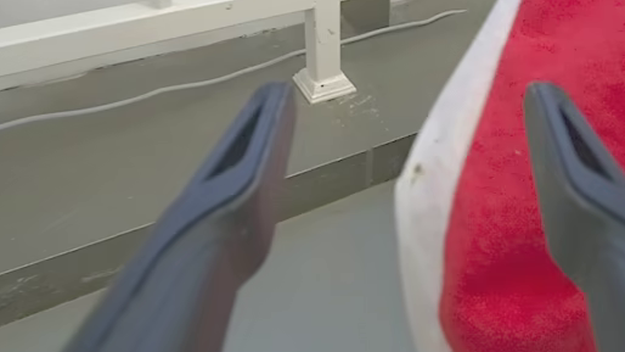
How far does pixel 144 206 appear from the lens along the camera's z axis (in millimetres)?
731

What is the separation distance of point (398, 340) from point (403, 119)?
0.299 metres

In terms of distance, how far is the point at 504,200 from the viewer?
7.45 inches

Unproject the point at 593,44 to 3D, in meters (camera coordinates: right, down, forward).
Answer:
(0.085, -0.039, 0.167)

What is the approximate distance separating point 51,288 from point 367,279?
13.85 inches

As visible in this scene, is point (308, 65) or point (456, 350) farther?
point (308, 65)

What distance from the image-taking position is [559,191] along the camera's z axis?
89mm

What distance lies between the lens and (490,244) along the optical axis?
193 millimetres

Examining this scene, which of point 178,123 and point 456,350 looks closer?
point 456,350

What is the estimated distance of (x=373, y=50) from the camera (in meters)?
0.961

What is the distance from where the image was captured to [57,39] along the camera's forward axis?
66.4cm

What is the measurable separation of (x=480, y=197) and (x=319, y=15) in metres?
0.636

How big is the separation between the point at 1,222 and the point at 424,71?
1.965ft

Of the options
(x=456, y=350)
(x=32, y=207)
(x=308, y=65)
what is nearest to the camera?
(x=456, y=350)

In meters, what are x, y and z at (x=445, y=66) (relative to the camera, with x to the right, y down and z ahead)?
(0.213, -0.175, 0.920)

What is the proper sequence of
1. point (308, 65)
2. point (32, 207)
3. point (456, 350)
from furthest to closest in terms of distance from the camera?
point (308, 65) > point (32, 207) > point (456, 350)

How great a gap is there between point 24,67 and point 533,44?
625 millimetres

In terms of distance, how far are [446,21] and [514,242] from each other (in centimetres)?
90.9

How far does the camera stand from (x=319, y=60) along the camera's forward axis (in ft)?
2.750

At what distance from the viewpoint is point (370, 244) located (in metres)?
0.774

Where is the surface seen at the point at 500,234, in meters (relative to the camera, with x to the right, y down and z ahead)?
(0.061, 0.019, 0.191)

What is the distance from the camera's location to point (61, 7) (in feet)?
2.958
